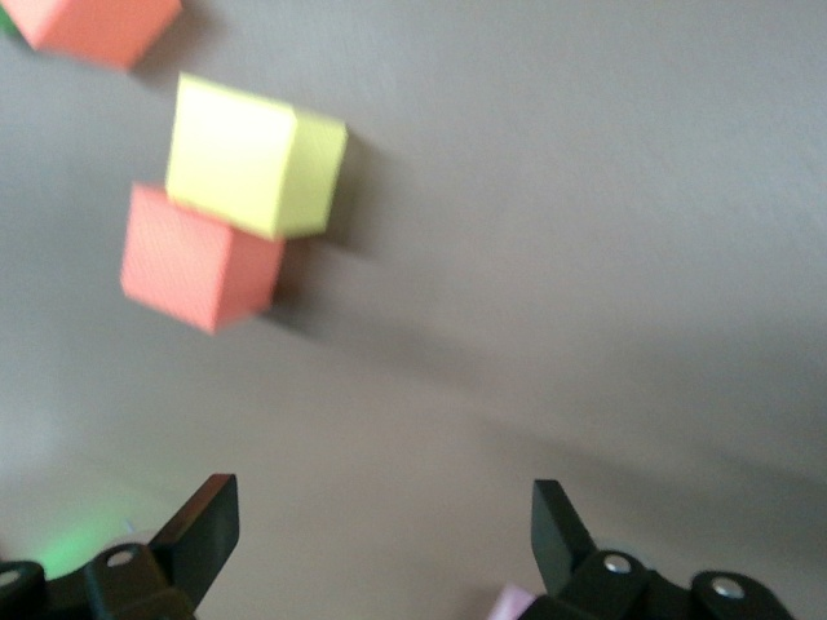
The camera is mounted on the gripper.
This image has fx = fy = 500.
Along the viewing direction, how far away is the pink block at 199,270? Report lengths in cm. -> 25.7 centimeters.
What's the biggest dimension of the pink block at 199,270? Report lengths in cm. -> 8.5 centimeters.
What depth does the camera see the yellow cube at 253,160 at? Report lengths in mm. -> 235 millimeters.
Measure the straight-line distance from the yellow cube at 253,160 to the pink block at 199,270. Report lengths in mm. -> 65 millimeters.
